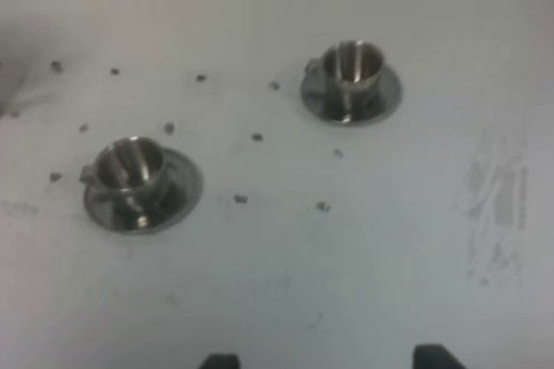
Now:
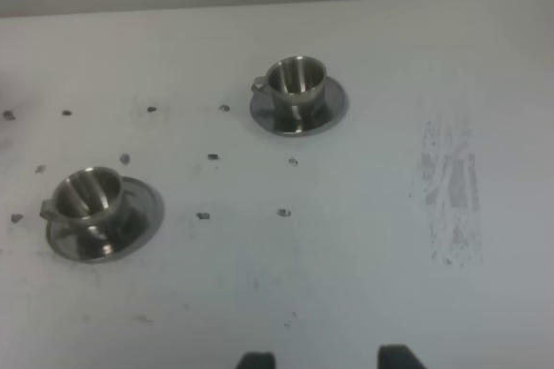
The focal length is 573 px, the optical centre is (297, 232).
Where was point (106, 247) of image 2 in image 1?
[141, 219]
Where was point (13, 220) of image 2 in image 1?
[52, 179]
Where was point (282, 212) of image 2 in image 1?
[321, 205]
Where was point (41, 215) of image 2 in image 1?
[81, 179]
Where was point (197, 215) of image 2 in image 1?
[235, 197]
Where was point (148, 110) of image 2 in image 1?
[197, 78]
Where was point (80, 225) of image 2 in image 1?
[118, 194]
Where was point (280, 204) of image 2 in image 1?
[320, 197]
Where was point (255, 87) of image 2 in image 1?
[308, 69]
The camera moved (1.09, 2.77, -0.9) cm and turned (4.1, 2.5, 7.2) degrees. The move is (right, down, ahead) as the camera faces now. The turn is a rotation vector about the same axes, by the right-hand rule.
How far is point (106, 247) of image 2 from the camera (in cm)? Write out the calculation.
Same point in image 1: (141, 219)
Lens distortion: small
Corrected for the turn = (141, 219) rotated by (-4.1, -2.5, -7.2) degrees = (116, 282)
Shift in y = 282 − 247 = 35 px
Pixels from centre = 282 − 232 = 50 px
Depth = (focal length × move down − pixels from centre × move ahead) / shift = (573 × 2.77 − 50 × (-0.9)) / 35 = (1587.21 − (-45)) / 35 = 1632.21 / 35 = 46.6 cm
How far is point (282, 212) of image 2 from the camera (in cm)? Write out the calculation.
Same point in image 1: (321, 205)
Lens distortion: small
Corrected for the turn = (321, 205) rotated by (-4.1, -2.5, -7.2) degrees = (295, 245)
Shift in y = 245 − 212 = 33 px
Pixels from centre = 245 − 232 = 13 px
Depth = (focal length × move down − pixels from centre × move ahead) / shift = (573 × 2.77 − 13 × (-0.9)) / 33 = (1587.21 − (-11.7)) / 33 = 1598.91 / 33 = 48.5 cm
